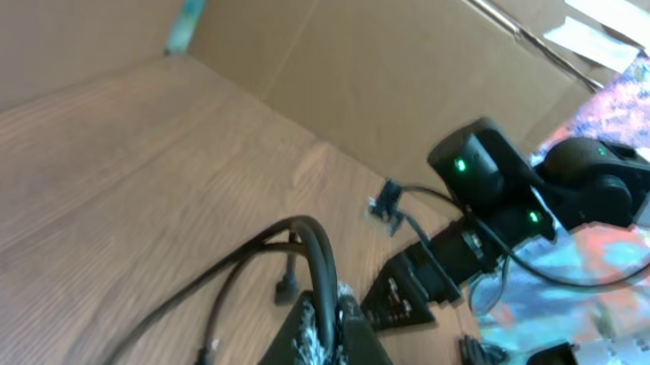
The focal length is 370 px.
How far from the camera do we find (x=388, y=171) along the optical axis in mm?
934

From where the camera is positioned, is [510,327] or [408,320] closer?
[408,320]

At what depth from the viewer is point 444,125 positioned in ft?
2.805

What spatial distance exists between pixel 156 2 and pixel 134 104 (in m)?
0.201

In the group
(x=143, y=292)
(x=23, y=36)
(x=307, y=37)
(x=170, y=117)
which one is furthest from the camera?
(x=307, y=37)

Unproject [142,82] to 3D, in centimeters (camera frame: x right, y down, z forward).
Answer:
(-33.4, -18.3, 68.6)

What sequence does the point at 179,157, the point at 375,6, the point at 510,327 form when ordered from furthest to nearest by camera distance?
the point at 510,327
the point at 375,6
the point at 179,157

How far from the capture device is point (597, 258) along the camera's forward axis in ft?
3.204

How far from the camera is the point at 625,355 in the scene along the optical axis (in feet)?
1.264

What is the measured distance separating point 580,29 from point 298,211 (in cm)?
66.1

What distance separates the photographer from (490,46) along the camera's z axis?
2.496 feet

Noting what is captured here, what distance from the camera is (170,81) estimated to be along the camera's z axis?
2.431 feet

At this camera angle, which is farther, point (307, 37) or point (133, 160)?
point (307, 37)

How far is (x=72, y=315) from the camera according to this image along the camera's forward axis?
1.140 ft

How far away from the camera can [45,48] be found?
49.0 centimetres

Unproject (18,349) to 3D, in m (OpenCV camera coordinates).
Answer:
(-0.250, 0.137, 0.310)

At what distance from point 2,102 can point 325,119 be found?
0.589m

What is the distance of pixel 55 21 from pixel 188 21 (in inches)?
15.34

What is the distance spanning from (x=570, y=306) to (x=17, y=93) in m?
1.339

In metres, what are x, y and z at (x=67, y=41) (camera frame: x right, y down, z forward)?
(-0.359, -0.196, 0.520)

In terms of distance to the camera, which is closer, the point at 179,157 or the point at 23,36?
the point at 23,36

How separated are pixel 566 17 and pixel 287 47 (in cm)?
57.4

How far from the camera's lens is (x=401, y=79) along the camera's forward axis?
32.35 inches
